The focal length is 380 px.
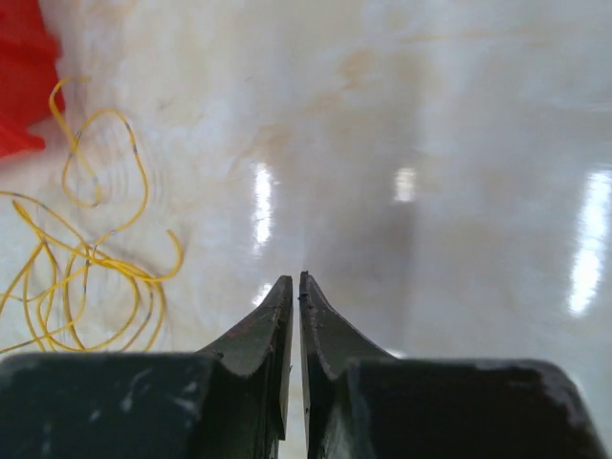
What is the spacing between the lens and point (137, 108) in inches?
7.36

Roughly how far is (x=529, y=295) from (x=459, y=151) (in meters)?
0.058

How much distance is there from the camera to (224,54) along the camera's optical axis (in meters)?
0.165

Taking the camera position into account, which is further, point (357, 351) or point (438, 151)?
point (438, 151)

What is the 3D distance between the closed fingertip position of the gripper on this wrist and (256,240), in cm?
3.4

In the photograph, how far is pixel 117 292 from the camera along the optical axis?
0.687 feet

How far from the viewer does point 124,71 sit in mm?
187

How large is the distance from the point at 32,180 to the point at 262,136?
0.518ft

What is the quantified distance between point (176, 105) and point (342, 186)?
0.299 ft

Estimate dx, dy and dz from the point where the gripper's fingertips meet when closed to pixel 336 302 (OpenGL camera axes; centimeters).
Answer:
(1.7, -1.0, -1.2)

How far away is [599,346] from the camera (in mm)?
127

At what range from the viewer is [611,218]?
121 millimetres

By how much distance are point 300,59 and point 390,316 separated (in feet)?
0.366

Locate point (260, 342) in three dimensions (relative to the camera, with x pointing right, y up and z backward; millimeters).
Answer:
(-10, -24, -83)

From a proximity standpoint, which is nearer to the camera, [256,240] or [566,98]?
[566,98]

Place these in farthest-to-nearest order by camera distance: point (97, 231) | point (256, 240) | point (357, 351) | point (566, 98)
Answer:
1. point (97, 231)
2. point (256, 240)
3. point (566, 98)
4. point (357, 351)

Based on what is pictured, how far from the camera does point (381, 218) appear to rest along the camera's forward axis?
14.9cm

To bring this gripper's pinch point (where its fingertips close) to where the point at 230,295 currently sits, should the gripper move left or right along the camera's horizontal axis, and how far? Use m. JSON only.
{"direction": "left", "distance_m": 0.032}

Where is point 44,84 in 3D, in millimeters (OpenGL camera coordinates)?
(-137, 77, -193)

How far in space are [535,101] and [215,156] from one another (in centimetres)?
12.9

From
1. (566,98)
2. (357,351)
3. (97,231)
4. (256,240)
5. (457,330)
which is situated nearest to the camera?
(357,351)

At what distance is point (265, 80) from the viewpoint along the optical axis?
16.0cm

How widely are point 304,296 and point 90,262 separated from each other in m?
0.155

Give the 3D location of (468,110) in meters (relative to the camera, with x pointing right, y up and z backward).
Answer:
(0.058, 0.044, -0.133)

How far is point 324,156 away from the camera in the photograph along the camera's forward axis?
0.507ft

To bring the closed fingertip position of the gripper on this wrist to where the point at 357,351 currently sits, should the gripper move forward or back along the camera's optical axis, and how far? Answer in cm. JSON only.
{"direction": "back", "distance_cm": 7.1}
